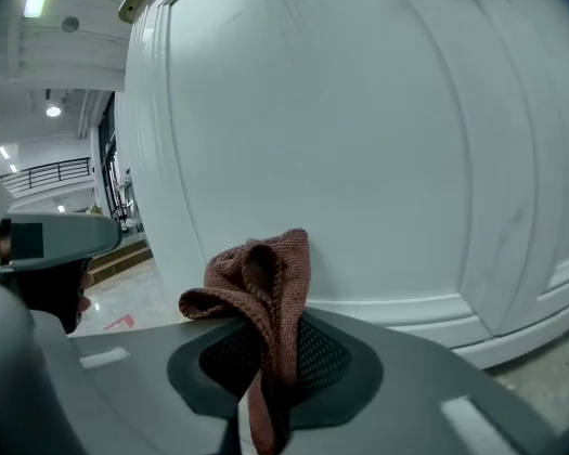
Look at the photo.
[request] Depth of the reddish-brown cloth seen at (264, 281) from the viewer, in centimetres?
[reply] 9.2
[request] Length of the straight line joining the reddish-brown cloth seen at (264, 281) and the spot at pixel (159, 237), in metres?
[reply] 0.143
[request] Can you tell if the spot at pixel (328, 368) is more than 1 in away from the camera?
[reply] yes
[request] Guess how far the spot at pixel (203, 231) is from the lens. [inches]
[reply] 5.0
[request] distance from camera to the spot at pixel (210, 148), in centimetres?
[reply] 10.0
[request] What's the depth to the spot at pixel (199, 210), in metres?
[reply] 0.120
